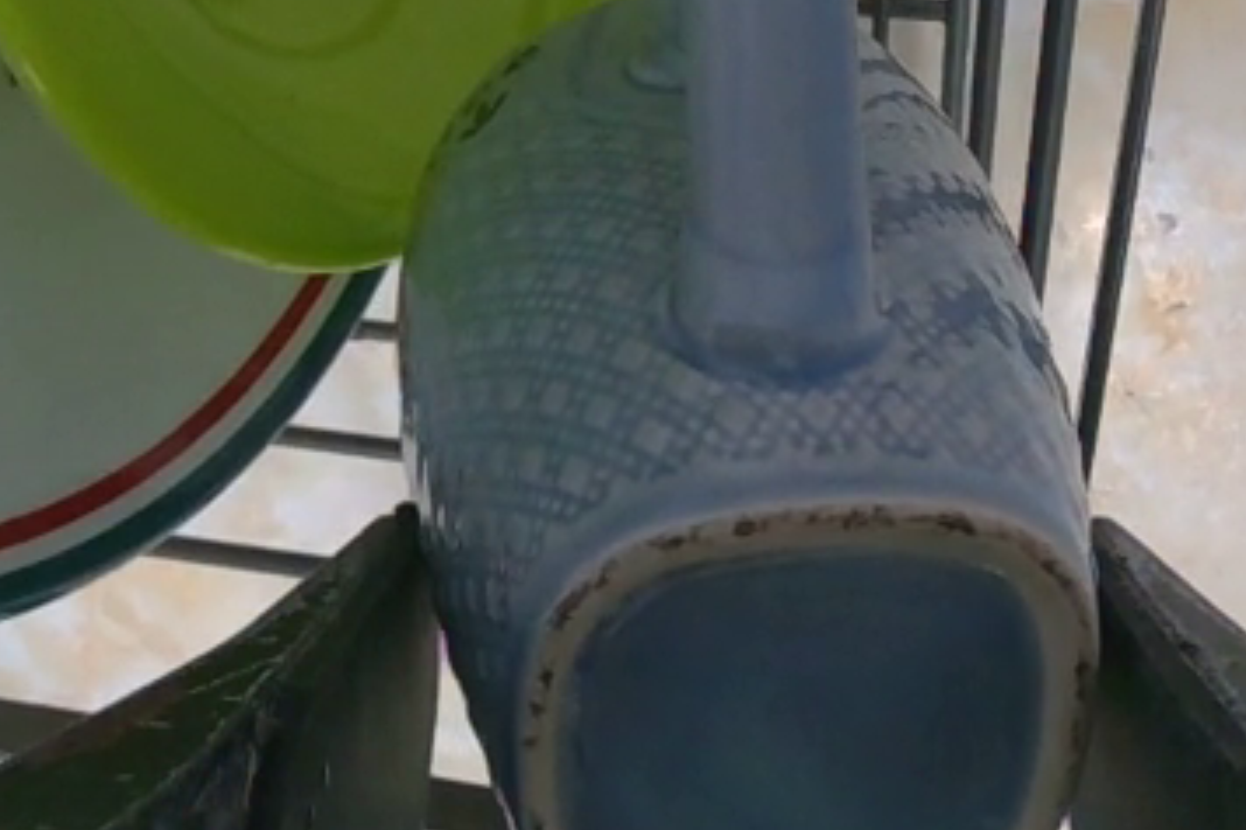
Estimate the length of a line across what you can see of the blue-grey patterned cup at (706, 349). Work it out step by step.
True span ~ 5.1 cm
Opposite edges: (407, 416), (1025, 278)
Apparent span = sqrt((1025 - 407)**2 + (416 - 278)**2) = 633 px
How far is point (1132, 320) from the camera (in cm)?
25.7
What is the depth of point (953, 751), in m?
0.11
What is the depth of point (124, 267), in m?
0.17
